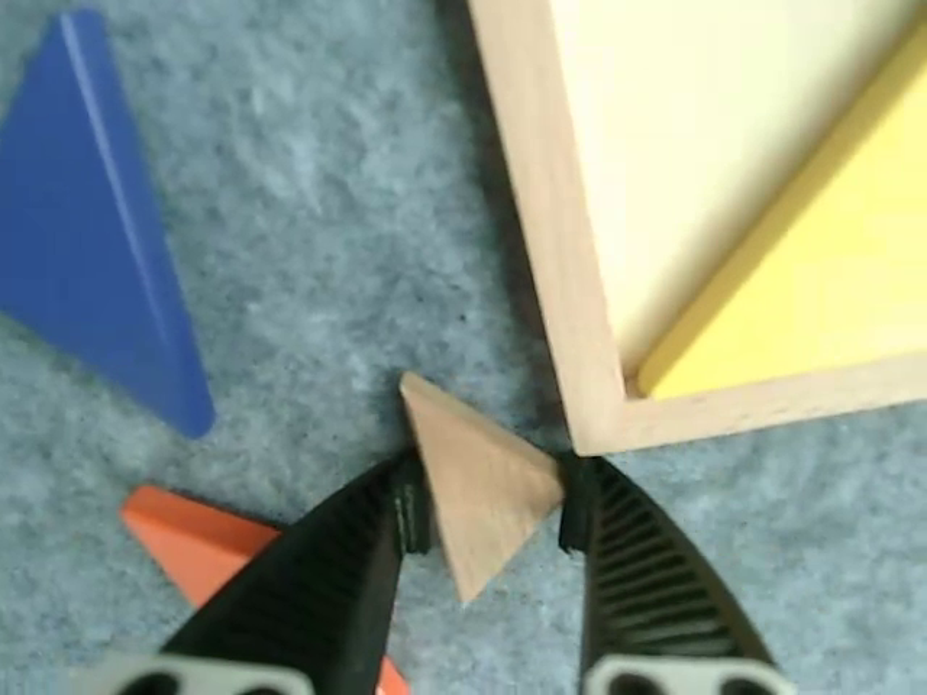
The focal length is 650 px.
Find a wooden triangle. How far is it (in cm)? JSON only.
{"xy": [478, 487], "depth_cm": 11.0}
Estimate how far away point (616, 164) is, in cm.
9.3
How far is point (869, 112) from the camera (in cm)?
8.5
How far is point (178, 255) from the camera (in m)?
0.105
